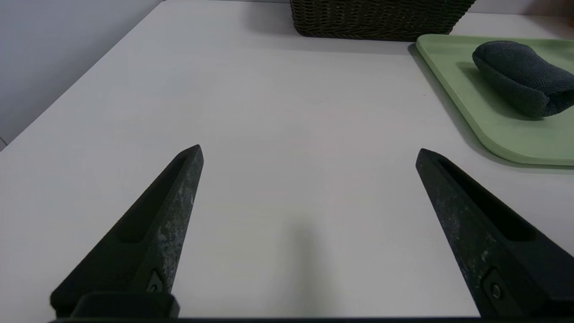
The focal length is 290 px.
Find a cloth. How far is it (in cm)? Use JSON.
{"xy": [522, 82], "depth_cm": 29.0}
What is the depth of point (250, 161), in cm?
24.5
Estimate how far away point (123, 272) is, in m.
0.066
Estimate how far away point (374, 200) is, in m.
0.218
